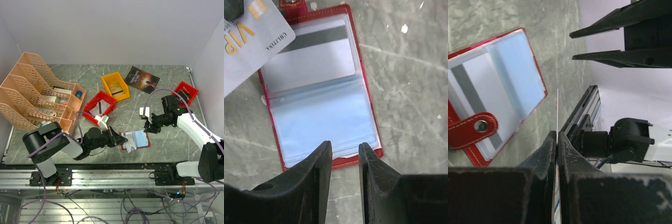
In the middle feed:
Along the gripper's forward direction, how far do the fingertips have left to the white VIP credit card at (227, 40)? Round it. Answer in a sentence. Looking down the gripper's axis, the fingertips are behind the white VIP credit card at (227, 40) by 2 inches.
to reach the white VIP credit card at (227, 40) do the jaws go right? No.
